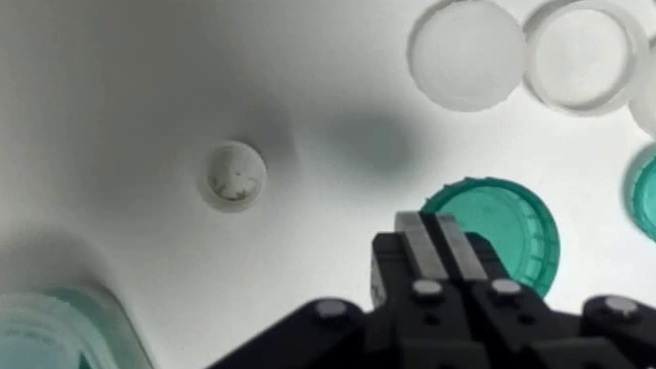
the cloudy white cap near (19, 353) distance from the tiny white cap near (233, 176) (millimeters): 96
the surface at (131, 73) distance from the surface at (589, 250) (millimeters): 184
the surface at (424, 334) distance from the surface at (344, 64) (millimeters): 158
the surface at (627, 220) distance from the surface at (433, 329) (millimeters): 174
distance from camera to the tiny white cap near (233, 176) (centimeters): 26
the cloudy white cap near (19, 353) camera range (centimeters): 22
